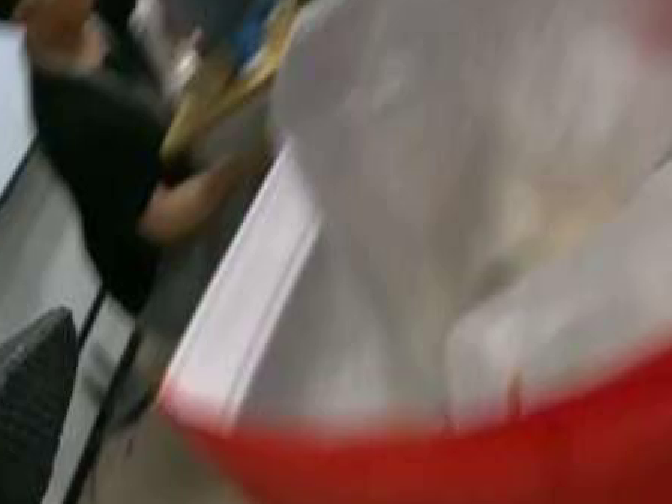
Could you estimate how far the spot at pixel (122,186) is from the camera? Answer in a sentence.
=> The camera is 1.62 m from the spot at pixel (122,186).
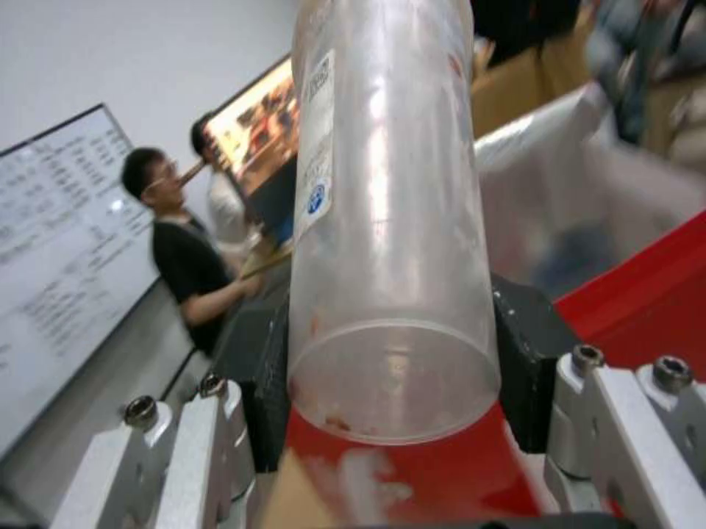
Could you estimate how far the spot at pixel (83,275) is from the camera? Answer in a sentence.
=> The camera is 2.04 m from the spot at pixel (83,275).
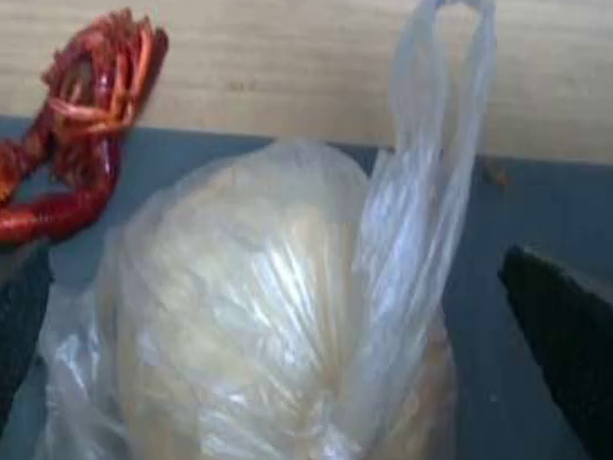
Could you estimate how far the spot at pixel (241,33) is from the camera? Answer in a sentence.
=> The camera is 0.23 m from the spot at pixel (241,33).
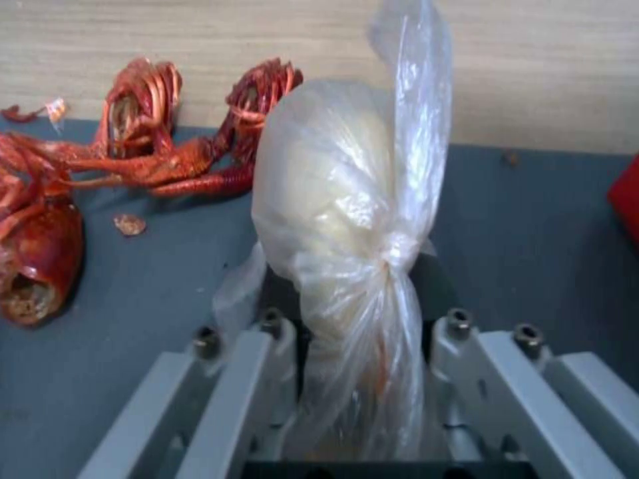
Could you estimate how far the spot at pixel (594,57) is from the camera? Answer in a sentence.
=> The camera is 0.24 m from the spot at pixel (594,57).
